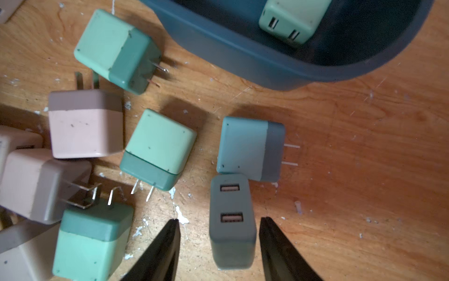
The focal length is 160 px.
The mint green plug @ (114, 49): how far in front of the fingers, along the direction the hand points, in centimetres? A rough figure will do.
Looks like 6 centimetres.
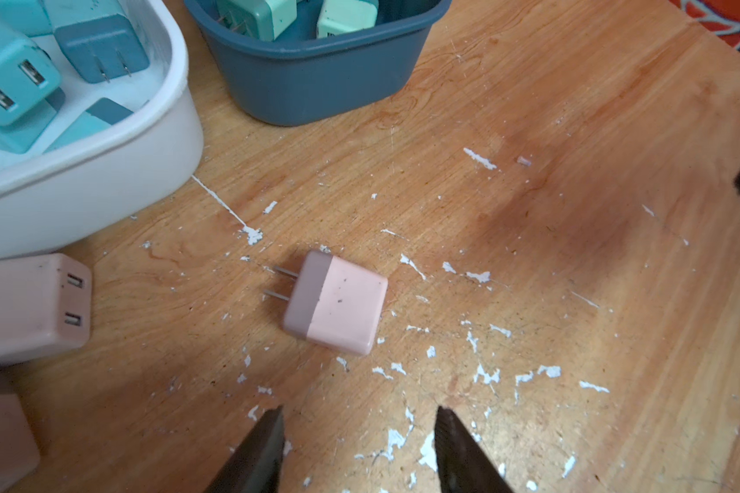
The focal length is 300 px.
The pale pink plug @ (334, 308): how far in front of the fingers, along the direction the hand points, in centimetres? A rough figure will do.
Looks like 6 centimetres.
